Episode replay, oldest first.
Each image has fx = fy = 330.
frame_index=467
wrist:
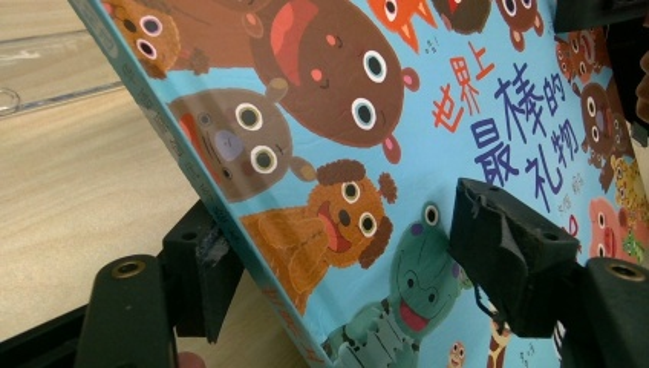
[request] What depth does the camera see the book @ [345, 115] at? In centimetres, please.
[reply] 8.7
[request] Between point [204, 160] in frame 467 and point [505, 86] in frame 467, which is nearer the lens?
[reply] point [204, 160] in frame 467
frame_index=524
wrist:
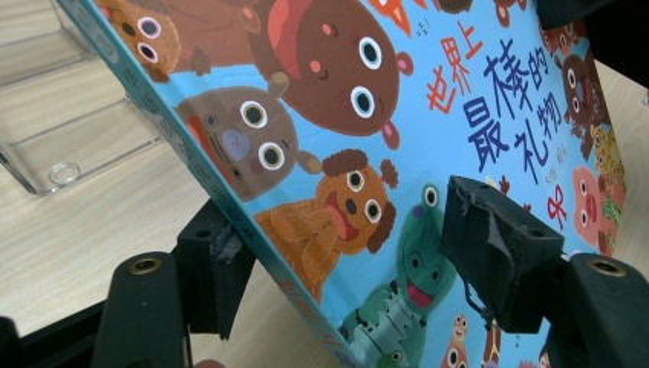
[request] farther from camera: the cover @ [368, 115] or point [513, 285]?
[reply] cover @ [368, 115]
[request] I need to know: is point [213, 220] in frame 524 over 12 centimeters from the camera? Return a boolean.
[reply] False
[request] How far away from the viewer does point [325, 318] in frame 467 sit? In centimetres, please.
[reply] 7.7
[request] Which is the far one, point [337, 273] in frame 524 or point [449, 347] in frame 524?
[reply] point [449, 347] in frame 524
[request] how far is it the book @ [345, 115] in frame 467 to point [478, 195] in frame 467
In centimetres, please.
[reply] 4.1
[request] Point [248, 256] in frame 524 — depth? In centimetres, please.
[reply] 7.8
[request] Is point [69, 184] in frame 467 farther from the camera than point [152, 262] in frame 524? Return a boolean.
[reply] True
